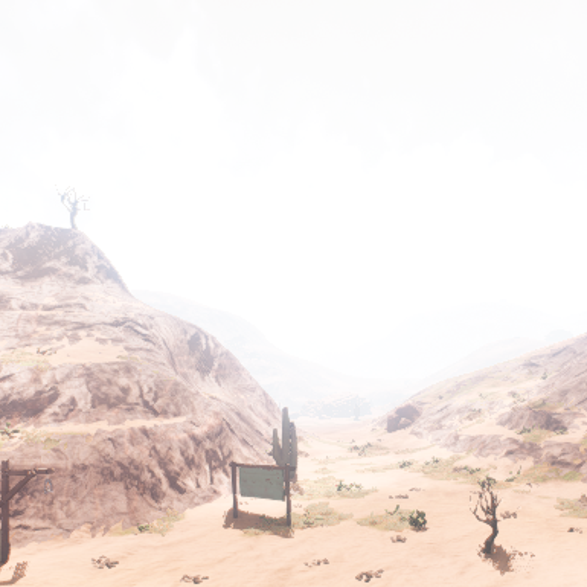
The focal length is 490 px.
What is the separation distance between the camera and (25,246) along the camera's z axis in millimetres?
45781

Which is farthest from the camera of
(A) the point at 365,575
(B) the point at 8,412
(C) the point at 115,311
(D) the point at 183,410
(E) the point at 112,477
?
(C) the point at 115,311

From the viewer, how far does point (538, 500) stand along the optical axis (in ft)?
59.1

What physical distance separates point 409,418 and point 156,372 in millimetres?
29037

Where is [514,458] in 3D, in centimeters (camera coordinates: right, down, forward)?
(1228, 921, 2490)

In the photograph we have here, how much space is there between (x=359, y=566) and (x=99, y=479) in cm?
1135

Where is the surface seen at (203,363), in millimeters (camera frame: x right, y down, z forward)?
(-7806, 6634, 44328)

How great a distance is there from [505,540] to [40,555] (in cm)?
1443

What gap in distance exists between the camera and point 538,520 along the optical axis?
15.3m

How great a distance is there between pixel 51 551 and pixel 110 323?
68.0 ft

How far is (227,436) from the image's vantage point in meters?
25.7

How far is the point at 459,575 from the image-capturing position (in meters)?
11.2

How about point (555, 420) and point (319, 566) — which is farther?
point (555, 420)

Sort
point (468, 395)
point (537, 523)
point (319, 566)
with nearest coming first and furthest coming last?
point (319, 566)
point (537, 523)
point (468, 395)

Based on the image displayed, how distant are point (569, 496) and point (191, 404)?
733 inches

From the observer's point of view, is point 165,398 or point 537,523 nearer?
point 537,523

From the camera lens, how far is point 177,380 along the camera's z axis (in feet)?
90.9

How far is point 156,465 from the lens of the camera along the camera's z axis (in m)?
21.0

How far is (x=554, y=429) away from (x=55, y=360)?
2811cm

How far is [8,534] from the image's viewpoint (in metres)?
15.1

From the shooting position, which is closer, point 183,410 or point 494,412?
point 183,410

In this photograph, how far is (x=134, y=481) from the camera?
1966 cm

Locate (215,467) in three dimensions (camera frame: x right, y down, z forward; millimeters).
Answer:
(-3754, 8741, 23764)
